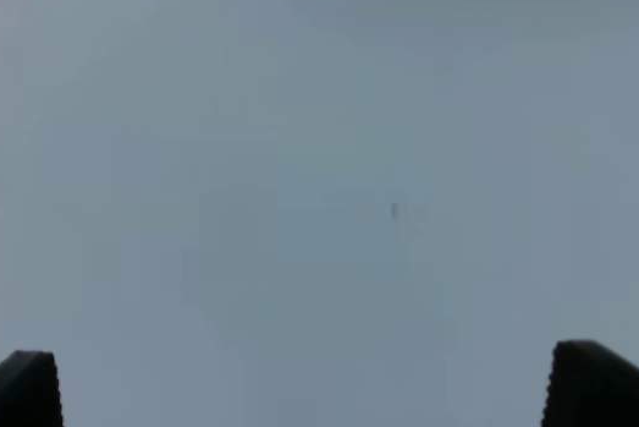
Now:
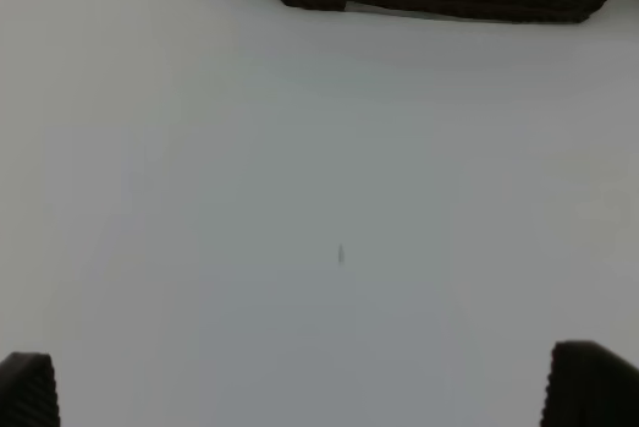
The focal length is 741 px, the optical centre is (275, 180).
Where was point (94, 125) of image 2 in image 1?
[157, 83]
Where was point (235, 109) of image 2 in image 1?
[293, 56]
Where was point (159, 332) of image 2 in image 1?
[232, 292]
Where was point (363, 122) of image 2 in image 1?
[424, 63]
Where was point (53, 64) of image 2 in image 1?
[112, 16]
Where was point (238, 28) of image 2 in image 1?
out of view
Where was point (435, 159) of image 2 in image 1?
[498, 101]
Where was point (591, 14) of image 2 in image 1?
out of view
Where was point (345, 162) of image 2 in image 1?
[404, 109]
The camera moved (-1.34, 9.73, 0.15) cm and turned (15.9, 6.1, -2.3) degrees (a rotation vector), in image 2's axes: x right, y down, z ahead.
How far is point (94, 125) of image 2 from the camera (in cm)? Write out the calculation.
Match in image 1: (157, 83)
Lens distortion: small
With the camera's turn undone = (157, 83) rotated by (-15.9, -6.1, 2.3) degrees = (74, 284)
Disparity in y = 284 - 125 = 159 px
Pixels from centre = 284 - 180 = 104 px
Depth = (focal length · move down - pixels from centre · move ahead) / disparity = (741 · 9.73 - 104 · 0.15) / 159 = (7209.93 - 15.6) / 159 = 7194.33 / 159 = 45.2 cm
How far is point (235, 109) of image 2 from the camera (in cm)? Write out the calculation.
Match in image 1: (293, 56)
Lens distortion: small
With the camera's turn undone = (293, 56) rotated by (-15.9, -6.1, 2.3) degrees = (214, 262)
Disparity in y = 262 - 109 = 153 px
Pixels from centre = 262 - 180 = 82 px
Depth = (focal length · move down - pixels from centre · move ahead) / disparity = (741 · 9.73 - 82 · 0.15) / 153 = (7209.93 - 12.3) / 153 = 7197.63 / 153 = 47.0 cm
